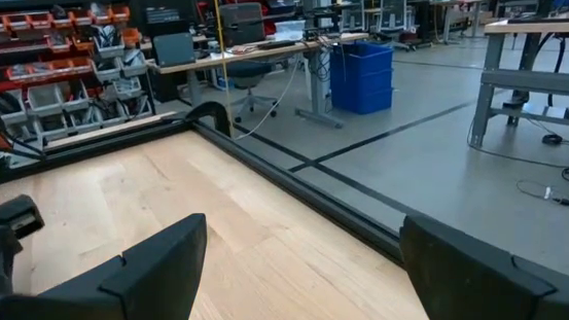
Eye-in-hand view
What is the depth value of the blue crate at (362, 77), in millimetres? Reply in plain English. Relative to the camera, the blue crate at (362, 77) sits at a depth of 3215 millimetres.
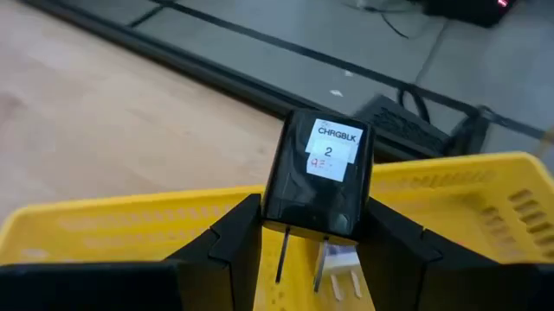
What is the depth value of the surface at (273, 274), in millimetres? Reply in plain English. Relative to the camera, the surface at (273, 274) sits at a depth of 185 millimetres.
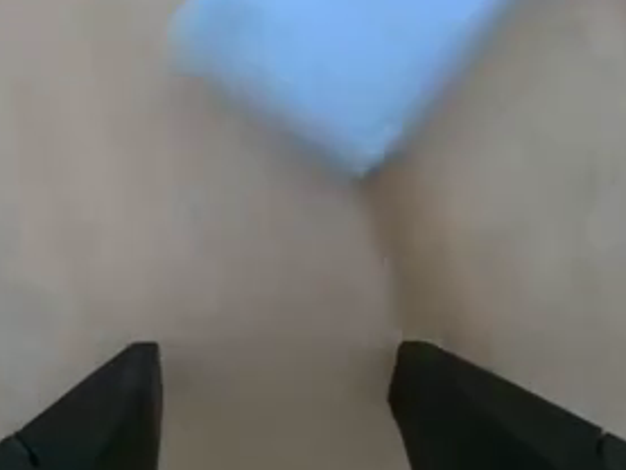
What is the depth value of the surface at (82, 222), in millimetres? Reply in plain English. Relative to the camera, the surface at (82, 222) sits at a depth of 109 millimetres.
